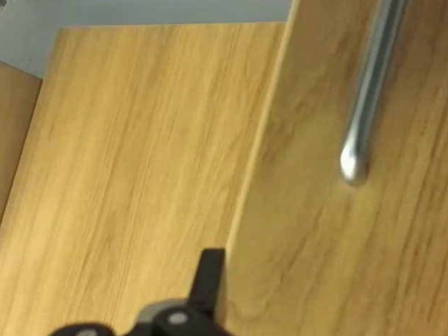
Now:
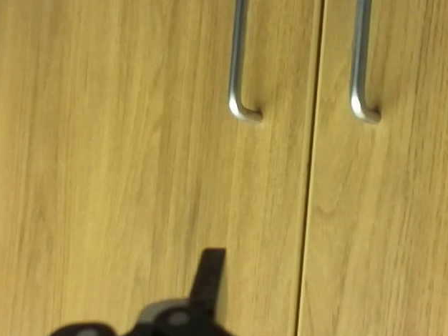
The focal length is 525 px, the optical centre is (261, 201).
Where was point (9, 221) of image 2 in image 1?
[79, 239]
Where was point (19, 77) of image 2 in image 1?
[113, 115]
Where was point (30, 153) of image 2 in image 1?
[109, 183]
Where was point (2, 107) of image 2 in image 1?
[93, 138]
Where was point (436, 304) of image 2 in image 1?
out of view
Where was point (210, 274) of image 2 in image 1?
on the gripper
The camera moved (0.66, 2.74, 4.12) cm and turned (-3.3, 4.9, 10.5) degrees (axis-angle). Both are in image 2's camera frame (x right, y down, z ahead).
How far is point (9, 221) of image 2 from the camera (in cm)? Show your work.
In image 1: (79, 239)
Lens distortion: small
With the camera's turn undone = (79, 239) rotated by (3.3, -4.9, -10.5) degrees = (36, 247)
Disparity in x = 36 - 9 = 27 px
Pixels from centre = 36 - 261 = -225 px
Depth = (focal length × move right - pixels from centre × move ahead) / disparity = (525 × 0.66 - (-225) × 4.12) / 27 = (346.5 - (-927)) / 27 = 1273.5 / 27 = 47.2 cm
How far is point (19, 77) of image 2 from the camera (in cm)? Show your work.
In image 1: (113, 115)
Lens distortion: small
With the camera's turn undone = (113, 115) rotated by (3.3, -4.9, -10.5) degrees = (45, 115)
Disparity in y = 115 - 77 = 38 px
Pixels from centre = 115 - 201 = -86 px
Depth = (focal length × move down - pixels from centre × move ahead) / disparity = (525 × 2.74 - (-86) × 4.12) / 38 = (1438.5 - (-354.32)) / 38 = 1792.82 / 38 = 47.2 cm
